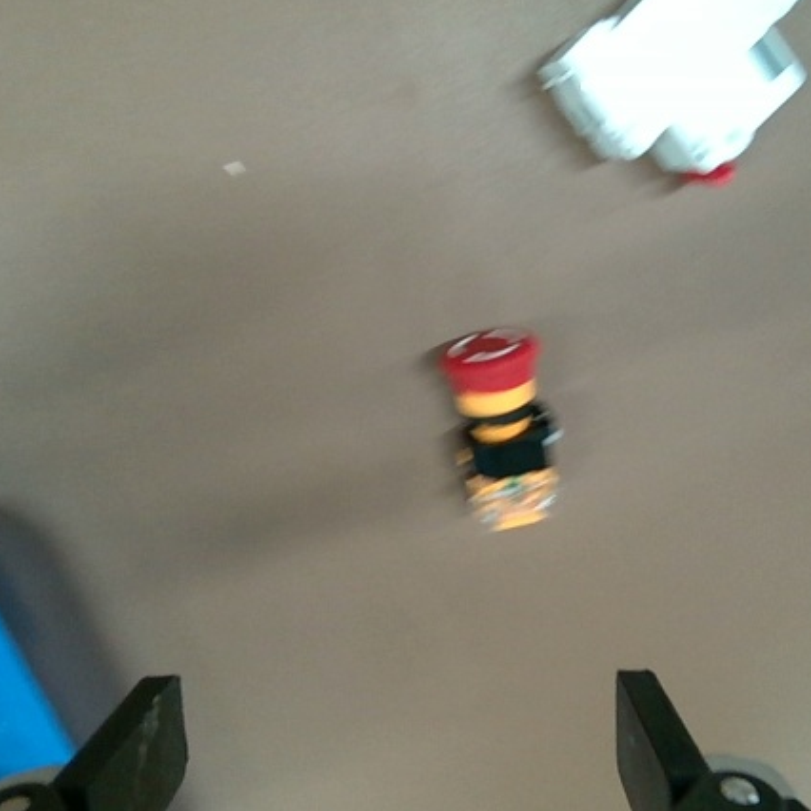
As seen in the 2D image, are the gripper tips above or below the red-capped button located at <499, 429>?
Below
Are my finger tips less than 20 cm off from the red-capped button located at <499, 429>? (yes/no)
Yes
